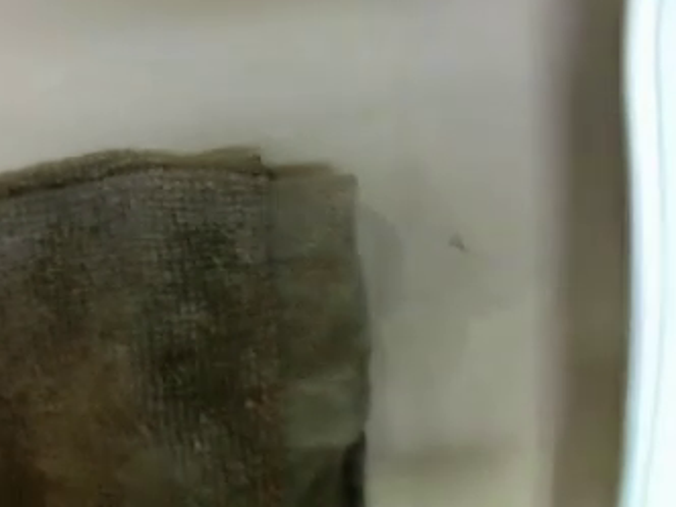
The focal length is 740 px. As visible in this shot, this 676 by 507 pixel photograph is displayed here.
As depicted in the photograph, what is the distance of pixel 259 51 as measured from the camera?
0.137m

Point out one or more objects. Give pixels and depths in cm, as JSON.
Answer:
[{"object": "folded brown cloth", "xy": [45, 442], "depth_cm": 13.5}]

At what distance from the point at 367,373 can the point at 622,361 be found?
0.063 metres

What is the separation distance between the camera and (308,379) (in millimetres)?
140

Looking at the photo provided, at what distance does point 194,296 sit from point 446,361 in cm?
5.8

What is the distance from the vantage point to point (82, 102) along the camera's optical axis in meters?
0.134

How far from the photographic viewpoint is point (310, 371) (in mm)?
140

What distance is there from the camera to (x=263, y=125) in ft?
0.461

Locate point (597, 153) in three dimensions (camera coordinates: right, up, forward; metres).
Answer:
(0.056, 0.022, 0.153)

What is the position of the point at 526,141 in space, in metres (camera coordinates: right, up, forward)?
(0.039, 0.023, 0.150)

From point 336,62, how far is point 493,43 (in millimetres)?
32

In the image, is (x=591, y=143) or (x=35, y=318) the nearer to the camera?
(x=35, y=318)

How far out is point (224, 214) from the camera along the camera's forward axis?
0.420 feet

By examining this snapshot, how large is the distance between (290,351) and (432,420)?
0.042 metres

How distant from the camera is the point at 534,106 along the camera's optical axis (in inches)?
5.85

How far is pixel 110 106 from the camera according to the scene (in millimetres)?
135
